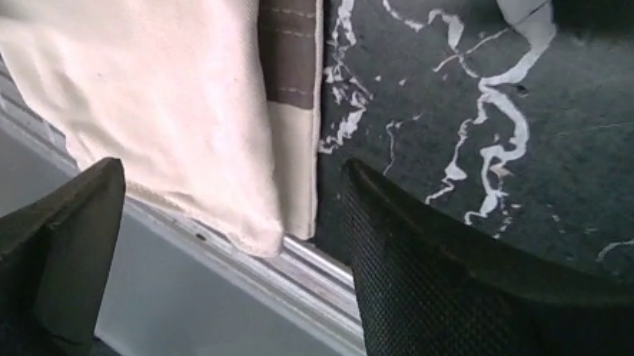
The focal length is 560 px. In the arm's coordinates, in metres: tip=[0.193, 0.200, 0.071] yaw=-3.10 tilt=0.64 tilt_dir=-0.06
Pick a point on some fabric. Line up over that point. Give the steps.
Fabric: pixel (123, 32)
Spot straight below the gripper: (346, 45)
Gap right in the picture ~ -0.075 m
Gap up in the picture ~ -0.012 m (measured parallel to the ground, though from here the point appears above the landing spot)
Picture right, in the arm's axes = (cos(yaw), sin(yaw)) = (cos(-3.10), sin(-3.10)) = (-0.999, -0.042)
Picture up, in the arm's axes = (-sin(yaw), cos(yaw)) = (0.042, -0.999)
Move = gap right * picture right + gap up * picture up = -0.075 * (-0.999, -0.042) + (-0.012) * (0.042, -0.999) = (0.074, 0.015) m
New position = tip + move = (0.193, 0.200) + (0.074, 0.015) = (0.267, 0.215) m
Distance to move = sqrt(0.074**2 + 0.015**2) = 0.076 m
Lined up to begin with (within 0.02 m)? 0.076 >= 0.02, so no
